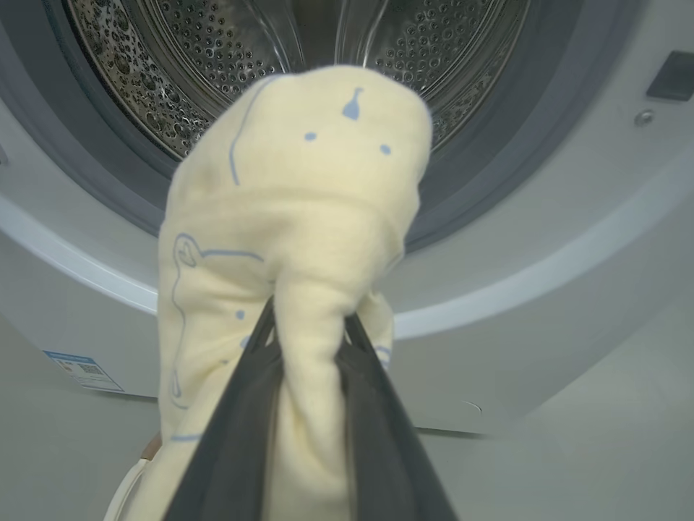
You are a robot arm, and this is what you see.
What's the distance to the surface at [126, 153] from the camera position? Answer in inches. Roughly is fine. 9 in
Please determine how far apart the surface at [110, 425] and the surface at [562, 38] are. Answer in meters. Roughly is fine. 0.62 m
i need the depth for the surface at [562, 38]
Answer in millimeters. 162 mm
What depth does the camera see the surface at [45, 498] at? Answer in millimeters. 398 mm
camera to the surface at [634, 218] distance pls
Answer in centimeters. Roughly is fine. 22 cm
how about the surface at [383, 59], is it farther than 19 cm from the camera yes
